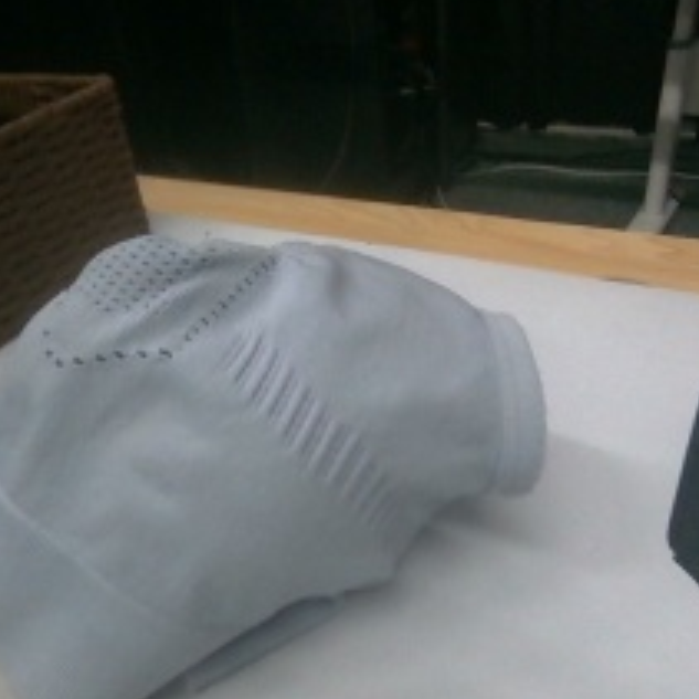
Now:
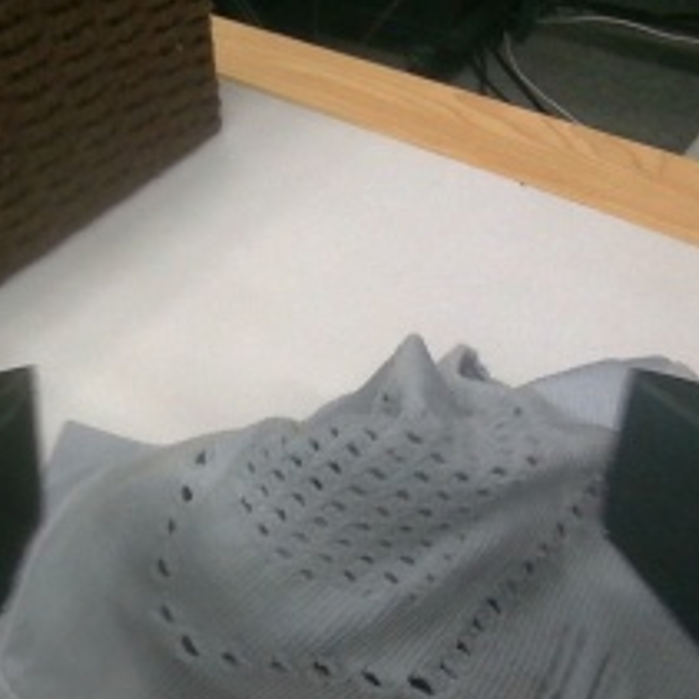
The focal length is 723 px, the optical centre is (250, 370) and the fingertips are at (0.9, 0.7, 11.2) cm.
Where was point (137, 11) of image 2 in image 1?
[76, 159]
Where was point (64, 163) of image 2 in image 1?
[32, 264]
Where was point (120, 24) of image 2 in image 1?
[65, 167]
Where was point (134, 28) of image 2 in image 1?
[74, 169]
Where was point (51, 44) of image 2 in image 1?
[17, 181]
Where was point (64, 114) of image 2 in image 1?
[29, 229]
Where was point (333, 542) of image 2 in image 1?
[118, 292]
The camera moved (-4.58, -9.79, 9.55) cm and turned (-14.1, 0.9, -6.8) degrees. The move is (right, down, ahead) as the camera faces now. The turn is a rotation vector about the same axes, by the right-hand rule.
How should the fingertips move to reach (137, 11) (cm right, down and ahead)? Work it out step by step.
In image 1: (76, 159)
Lens distortion: small
Without the rotation = (76, 159) rotated by (14.1, -0.9, 6.8) degrees = (84, -78)
Shift in y = -78 − 11 = -89 px
Pixels from centre = -78 − 370 = -448 px
Depth = (focal length × move down − pixels from centre × move ahead) ÷ shift = (723 × (-9.79) − (-448) × 9.55) ÷ (-89) = (-7078.17 − (-4278.4)) ÷ (-89) = -2799.77 ÷ (-89) = 31.5 cm
Right of the camera ≈ -5.0 cm
Down from the camera ≈ -15.8 cm
Offset = (right, down, depth) − fingertips = (-5.0, -15.8, 31.5) − (0.9, 0.7, 11.2) = (-5.9, -16.5, 20.3) cm
Between the fingers? no
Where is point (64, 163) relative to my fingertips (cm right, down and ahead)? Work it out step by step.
In image 1: (32, 264)
Lens distortion: small
Without the rotation = (32, 264) rotated by (14.1, -0.9, 6.8) degrees = (29, 42)
Shift in y = 42 − 163 = -121 px
Pixels from centre = 42 − 370 = -328 px
Depth = (focal length × move down − pixels from centre × move ahead) ÷ shift = (723 × (-9.79) − (-328) × 9.55) ÷ (-121) = (-7078.17 − (-3132.4)) ÷ (-121) = -3945.77 ÷ (-121) = 32.6 cm
Right of the camera = (x − centre x) × depth ÷ focal length = (64 − 250) × 32.6 ÷ 723 = -8.4 cm
Down from the camera = (y − centre y) × depth ÷ focal length = (163 − 370) × 32.6 ÷ 723 = -9.3 cm
Offset = (right, down, depth) − fingertips = (-8.4, -9.3, 32.6) − (0.9, 0.7, 11.2) = (-9.3, -10.0, 21.4) cm
Between the fingers? no
